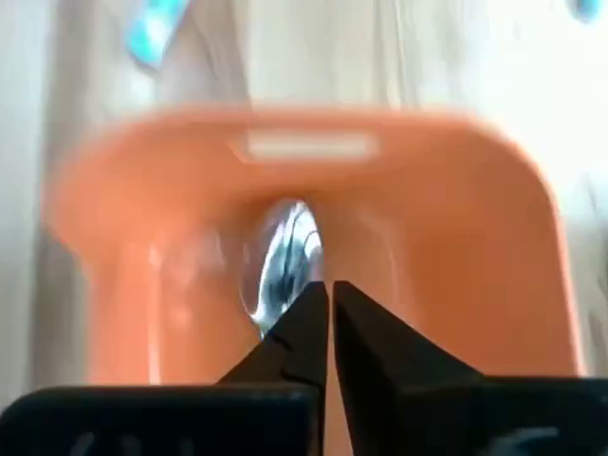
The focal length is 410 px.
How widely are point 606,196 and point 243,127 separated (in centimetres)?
22.1

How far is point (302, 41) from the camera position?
20.7 centimetres

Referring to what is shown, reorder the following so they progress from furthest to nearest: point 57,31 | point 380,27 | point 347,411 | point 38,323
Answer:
1. point 380,27
2. point 57,31
3. point 38,323
4. point 347,411

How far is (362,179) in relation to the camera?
0.166 m

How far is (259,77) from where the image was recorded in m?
0.199

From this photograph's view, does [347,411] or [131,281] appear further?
[131,281]

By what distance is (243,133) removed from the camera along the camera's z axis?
0.409ft

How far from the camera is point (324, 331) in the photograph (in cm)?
7.6

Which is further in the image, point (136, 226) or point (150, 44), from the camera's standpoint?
point (150, 44)

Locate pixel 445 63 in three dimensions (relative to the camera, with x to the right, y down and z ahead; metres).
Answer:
(0.076, -0.089, 0.225)

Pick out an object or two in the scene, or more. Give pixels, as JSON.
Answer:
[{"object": "red-orange bin", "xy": [132, 217]}]

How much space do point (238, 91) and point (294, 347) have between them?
15.6cm

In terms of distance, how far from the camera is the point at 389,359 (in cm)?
6.5

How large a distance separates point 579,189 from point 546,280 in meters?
0.123

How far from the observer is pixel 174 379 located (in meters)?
0.167

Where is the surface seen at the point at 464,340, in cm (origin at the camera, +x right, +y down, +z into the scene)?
(6.8, 4.8, 17.7)

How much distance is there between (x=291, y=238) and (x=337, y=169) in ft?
0.106

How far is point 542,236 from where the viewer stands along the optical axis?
0.462ft
